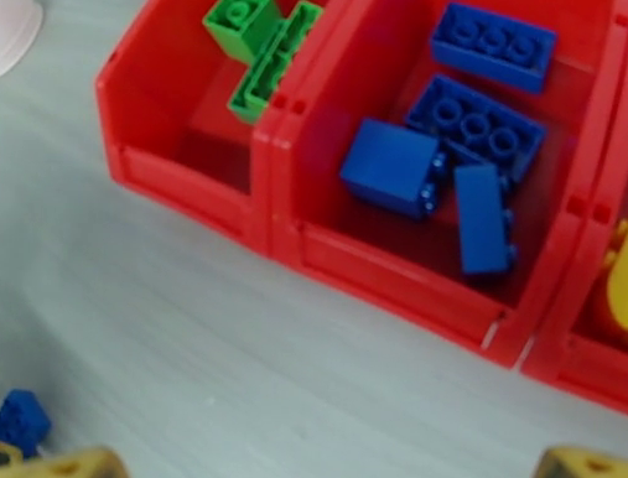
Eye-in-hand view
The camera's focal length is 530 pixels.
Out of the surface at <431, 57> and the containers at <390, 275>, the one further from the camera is the surface at <431, 57>.
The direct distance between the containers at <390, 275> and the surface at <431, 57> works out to 13.9 cm.
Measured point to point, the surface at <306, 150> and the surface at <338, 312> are 8.8 cm apart.
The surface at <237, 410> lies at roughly 26.0 cm from the camera.
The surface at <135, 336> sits 29.1 cm from the camera.
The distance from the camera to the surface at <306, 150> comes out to 21.0 cm.
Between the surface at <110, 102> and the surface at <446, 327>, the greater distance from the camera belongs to the surface at <110, 102>.
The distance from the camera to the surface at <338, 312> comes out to 25.8 cm.
